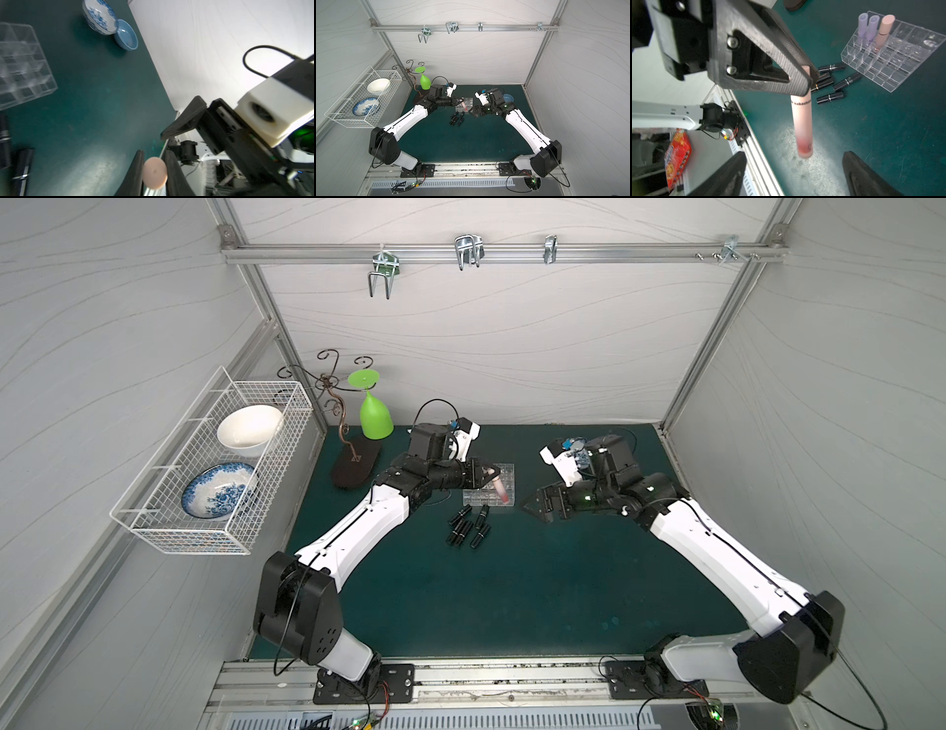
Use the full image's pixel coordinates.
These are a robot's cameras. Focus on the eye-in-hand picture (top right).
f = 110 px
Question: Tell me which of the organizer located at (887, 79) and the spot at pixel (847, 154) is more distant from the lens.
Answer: the organizer located at (887, 79)

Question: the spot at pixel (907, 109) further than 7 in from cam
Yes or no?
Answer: yes

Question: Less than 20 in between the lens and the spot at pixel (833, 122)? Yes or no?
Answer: yes

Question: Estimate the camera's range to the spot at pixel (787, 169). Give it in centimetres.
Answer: ~33.7 cm

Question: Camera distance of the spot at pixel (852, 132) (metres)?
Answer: ~0.281 m

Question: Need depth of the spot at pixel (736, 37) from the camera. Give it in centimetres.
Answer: ~8.2 cm

